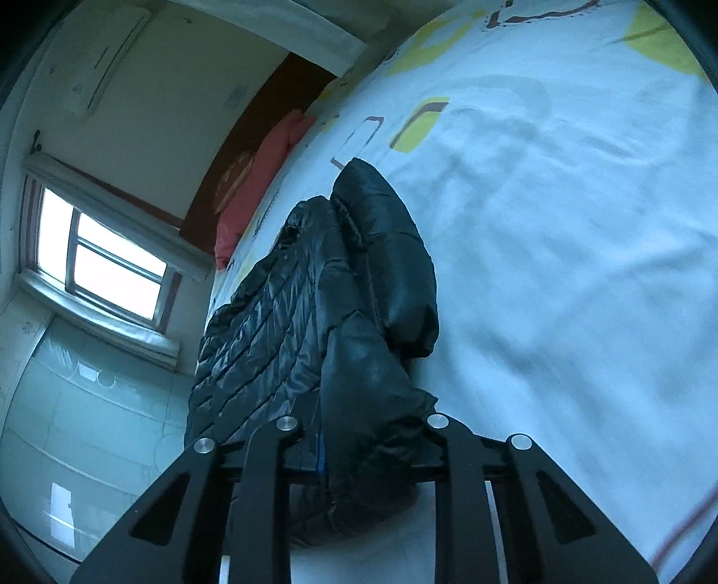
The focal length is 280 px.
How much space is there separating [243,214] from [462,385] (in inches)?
49.39

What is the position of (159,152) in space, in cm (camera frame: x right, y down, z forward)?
(-132.6, -96.3, 123.2)

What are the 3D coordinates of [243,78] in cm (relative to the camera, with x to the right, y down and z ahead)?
(-73.7, -137.0, 117.7)

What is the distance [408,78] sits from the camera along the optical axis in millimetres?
358

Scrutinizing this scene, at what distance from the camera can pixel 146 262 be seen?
66.95 inches

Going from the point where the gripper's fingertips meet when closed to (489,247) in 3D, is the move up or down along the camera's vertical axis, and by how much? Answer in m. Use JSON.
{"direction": "up", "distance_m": 0.064}

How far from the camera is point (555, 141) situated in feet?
0.371

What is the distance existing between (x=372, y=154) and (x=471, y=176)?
187 millimetres

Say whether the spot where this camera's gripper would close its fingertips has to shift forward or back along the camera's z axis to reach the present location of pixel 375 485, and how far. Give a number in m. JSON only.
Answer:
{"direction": "back", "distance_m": 0.069}

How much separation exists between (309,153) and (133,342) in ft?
7.474

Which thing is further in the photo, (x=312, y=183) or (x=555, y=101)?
(x=312, y=183)

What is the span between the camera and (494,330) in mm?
116

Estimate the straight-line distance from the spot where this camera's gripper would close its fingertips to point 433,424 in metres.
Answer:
0.062

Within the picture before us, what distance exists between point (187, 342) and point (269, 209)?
6.450 feet

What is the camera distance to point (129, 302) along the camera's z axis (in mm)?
1806

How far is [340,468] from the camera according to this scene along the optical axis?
62 mm

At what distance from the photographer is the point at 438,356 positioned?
0.134 meters

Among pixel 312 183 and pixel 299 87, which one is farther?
pixel 299 87

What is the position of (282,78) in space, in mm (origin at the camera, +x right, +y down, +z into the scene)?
(-480, -1333, 1210)

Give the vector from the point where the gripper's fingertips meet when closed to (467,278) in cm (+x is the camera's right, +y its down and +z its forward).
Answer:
(5.4, -4.8, 0.8)

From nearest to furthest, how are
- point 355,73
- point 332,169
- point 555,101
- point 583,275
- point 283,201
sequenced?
point 583,275
point 555,101
point 332,169
point 283,201
point 355,73

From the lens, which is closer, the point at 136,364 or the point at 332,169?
the point at 332,169

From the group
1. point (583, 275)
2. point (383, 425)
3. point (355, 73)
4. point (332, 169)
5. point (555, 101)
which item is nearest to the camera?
point (383, 425)

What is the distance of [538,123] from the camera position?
128mm

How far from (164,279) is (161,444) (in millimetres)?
1307

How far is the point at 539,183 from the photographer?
11.7 centimetres

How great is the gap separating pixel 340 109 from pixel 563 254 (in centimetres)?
75.9
